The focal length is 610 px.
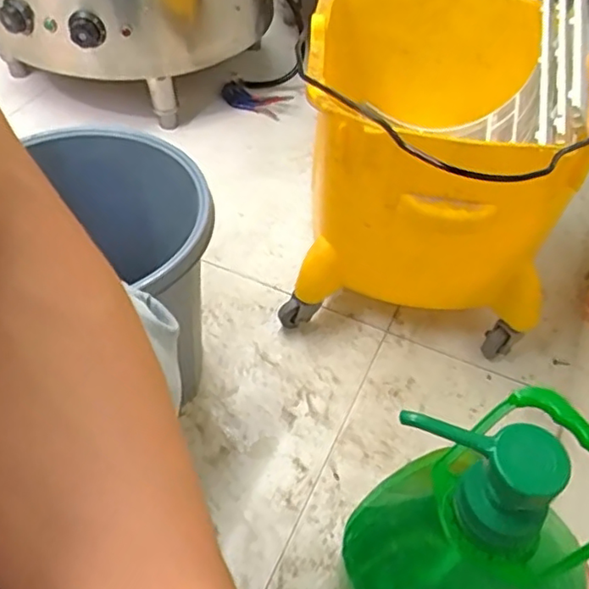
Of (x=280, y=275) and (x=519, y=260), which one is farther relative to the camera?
(x=280, y=275)

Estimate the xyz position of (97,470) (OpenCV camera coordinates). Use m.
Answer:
(-0.063, 0.057, 0.199)

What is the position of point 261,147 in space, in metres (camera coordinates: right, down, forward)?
(-0.061, -0.275, 1.134)

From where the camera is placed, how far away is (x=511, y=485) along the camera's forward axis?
30.2cm

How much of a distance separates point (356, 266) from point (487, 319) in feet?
0.700

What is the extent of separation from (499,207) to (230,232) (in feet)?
1.664

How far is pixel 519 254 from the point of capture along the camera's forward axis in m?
0.664

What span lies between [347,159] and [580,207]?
0.547 m

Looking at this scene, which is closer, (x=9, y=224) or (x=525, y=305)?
(x=9, y=224)

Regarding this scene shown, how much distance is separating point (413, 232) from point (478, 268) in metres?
0.092

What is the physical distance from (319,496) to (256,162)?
2.059 ft

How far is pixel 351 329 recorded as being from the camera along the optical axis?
856 millimetres

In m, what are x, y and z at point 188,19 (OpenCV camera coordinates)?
(-0.192, -0.498, 1.103)

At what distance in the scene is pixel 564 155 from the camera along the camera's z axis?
536mm

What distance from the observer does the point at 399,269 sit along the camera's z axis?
0.719 m

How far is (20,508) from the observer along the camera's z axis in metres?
0.194

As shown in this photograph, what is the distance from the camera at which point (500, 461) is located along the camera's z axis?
0.307 metres

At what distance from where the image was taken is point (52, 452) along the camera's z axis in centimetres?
19.8

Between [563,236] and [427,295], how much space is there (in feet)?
1.238

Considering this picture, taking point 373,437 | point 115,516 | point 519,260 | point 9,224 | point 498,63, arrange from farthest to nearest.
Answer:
point 498,63 → point 373,437 → point 519,260 → point 9,224 → point 115,516

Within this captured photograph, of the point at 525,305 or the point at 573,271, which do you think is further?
the point at 573,271

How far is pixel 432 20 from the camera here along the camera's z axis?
911 millimetres

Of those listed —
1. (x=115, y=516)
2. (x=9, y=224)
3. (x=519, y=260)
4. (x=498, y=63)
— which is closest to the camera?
(x=115, y=516)
